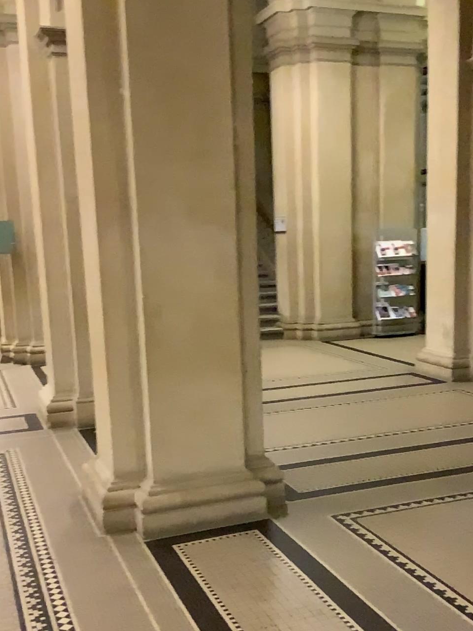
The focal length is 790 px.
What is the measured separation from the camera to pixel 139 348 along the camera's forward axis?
14.2 feet

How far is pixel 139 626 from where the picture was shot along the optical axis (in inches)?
126

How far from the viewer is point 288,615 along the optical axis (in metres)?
3.24

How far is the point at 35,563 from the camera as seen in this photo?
3897 millimetres

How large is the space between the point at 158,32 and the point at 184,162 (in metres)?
0.65

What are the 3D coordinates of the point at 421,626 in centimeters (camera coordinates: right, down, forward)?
(75, 126, 309)

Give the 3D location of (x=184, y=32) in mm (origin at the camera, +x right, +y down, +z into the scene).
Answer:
(-263, -1436, 4126)

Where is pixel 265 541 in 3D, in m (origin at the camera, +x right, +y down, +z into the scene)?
(0.15, 1.19, 4.09)

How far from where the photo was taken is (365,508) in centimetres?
447

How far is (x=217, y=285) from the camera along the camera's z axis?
14.2 feet

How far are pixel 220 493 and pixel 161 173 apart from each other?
1753mm

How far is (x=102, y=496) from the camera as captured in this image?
448 centimetres

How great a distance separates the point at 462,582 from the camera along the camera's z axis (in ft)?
11.3

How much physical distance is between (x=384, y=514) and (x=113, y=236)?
2.13 metres

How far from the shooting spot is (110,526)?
4.38 metres
